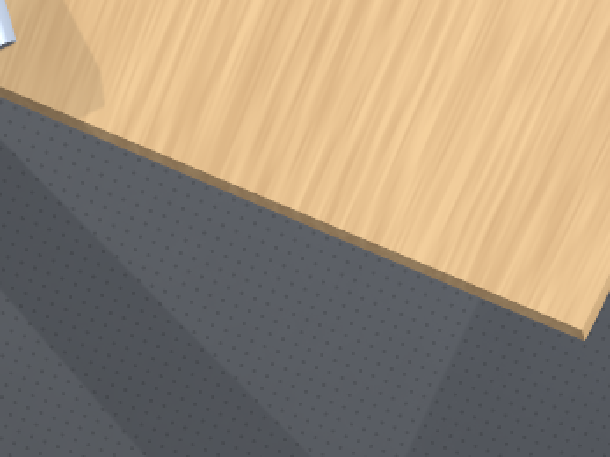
> If you stretched a string from point x=55, y=234 straight to point x=305, y=239, how long would it be? Use centimeters. Digits only.
24.1
> Point x=55, y=234 farther than point x=347, y=69 by? Use centimeters. Digits only.
89.9
> Estimate the camera's range to point x=305, y=239. Use centimeters. Digits only.
107.0
> How far off is point x=285, y=350 from whoever took this picture? Use centimeters. Digits only.
109.2
